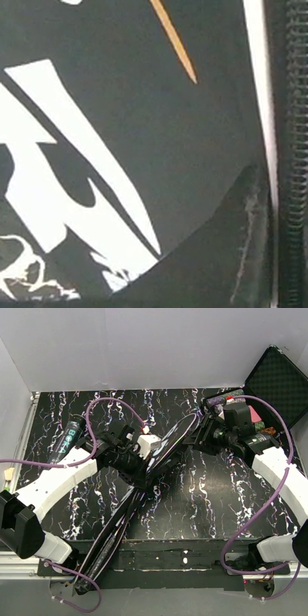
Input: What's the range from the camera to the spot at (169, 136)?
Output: 11.4 inches
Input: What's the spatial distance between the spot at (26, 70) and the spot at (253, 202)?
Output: 6.8 inches
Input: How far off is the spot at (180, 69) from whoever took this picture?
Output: 11.1 inches
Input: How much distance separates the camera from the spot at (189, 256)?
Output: 3.8 inches
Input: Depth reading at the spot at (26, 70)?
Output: 10.7 inches
